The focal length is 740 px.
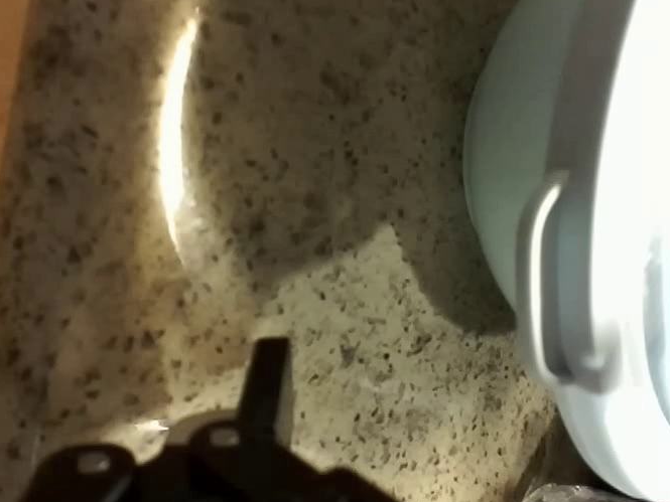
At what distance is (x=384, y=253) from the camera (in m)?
0.217

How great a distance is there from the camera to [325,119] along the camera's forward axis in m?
0.192

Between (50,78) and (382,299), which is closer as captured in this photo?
(50,78)

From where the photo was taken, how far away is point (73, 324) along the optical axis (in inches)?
5.54

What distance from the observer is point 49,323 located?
0.450 feet

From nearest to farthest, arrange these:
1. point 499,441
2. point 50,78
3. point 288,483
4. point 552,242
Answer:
point 288,483 → point 50,78 → point 552,242 → point 499,441

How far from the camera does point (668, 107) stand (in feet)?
0.513

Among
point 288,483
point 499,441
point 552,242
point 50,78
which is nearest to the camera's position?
point 288,483

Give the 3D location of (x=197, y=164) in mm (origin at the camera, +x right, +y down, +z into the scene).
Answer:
(-29, -18, 161)

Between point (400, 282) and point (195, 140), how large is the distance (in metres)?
0.088

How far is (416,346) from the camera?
23.6cm

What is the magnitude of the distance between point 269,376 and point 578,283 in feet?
0.222

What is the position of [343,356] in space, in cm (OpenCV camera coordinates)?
(0.2, 3.0, 20.6)

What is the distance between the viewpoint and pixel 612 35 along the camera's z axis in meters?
0.148

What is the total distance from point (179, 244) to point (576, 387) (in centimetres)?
9.3

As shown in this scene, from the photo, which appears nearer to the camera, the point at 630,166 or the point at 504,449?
the point at 630,166

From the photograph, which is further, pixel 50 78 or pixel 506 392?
pixel 506 392

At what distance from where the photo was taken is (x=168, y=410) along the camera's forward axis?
15.9cm

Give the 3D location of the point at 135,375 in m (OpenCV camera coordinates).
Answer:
(-0.041, 0.026, 0.152)

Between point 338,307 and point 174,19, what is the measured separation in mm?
86

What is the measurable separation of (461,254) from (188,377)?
0.120 m

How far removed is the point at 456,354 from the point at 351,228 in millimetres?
78

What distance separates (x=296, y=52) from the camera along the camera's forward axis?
0.182 meters
